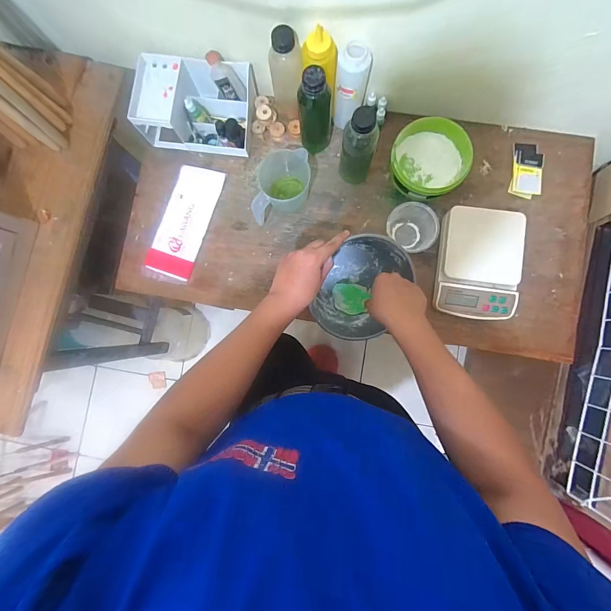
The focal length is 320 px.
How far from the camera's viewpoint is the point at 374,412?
0.42 meters

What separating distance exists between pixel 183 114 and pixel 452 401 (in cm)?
74.4

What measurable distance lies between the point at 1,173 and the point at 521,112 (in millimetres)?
1099

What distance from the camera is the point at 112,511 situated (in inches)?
9.00

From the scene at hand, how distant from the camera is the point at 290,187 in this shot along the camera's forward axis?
2.360 feet

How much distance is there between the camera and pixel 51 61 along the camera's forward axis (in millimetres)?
673

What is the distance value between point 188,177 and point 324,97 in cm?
34.0

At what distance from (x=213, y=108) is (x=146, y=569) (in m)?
0.78

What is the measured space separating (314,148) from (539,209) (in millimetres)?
497

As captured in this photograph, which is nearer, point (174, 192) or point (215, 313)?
point (174, 192)

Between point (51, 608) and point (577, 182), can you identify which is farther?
point (577, 182)

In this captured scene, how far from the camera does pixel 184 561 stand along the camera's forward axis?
0.18m

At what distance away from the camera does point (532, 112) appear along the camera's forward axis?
676 mm

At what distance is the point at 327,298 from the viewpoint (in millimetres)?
675

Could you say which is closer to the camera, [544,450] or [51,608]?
[51,608]

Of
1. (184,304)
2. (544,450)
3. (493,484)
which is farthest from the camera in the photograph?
(184,304)

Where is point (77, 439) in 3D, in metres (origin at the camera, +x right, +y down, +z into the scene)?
(-1.029, 0.602, 1.441)

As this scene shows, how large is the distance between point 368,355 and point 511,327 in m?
0.72

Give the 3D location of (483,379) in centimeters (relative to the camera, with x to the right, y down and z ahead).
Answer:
(59.6, 25.0, 107.3)

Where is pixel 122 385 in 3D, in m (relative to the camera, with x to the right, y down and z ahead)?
(-0.874, 0.383, 1.528)

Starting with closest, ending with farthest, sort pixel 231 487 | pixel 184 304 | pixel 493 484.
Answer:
pixel 231 487 → pixel 493 484 → pixel 184 304

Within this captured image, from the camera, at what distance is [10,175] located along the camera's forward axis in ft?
2.17

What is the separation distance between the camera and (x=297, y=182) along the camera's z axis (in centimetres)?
71.8
